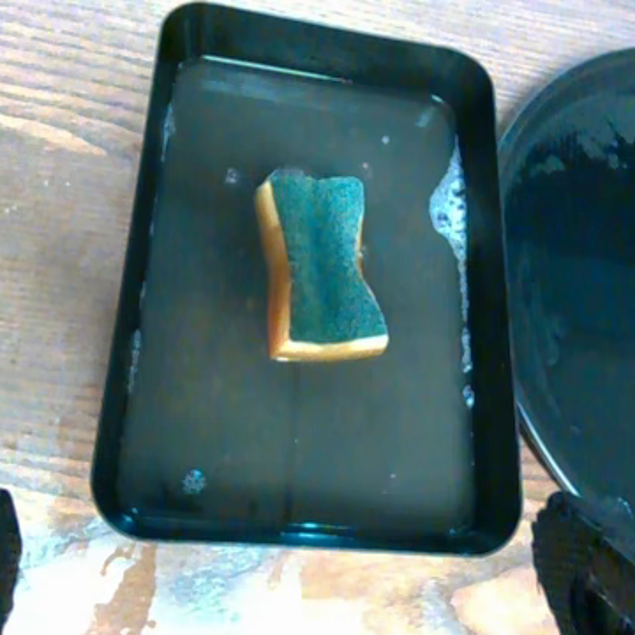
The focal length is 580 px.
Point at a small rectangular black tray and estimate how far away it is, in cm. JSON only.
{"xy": [318, 455], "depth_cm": 28.1}
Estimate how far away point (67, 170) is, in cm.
30.4
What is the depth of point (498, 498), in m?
0.275
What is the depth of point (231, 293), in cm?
29.8
